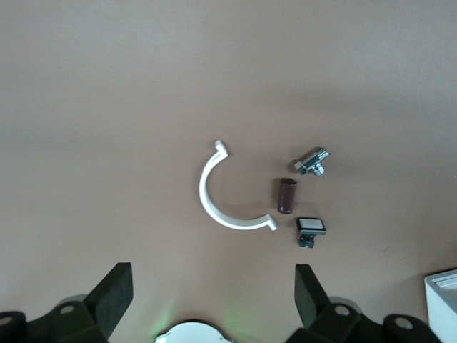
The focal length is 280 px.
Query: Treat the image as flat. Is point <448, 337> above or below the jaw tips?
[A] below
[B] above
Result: A
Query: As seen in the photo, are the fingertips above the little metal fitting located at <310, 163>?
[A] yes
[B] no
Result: B
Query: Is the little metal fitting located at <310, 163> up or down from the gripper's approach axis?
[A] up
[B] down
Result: A
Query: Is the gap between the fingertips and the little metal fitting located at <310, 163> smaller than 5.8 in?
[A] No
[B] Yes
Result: A
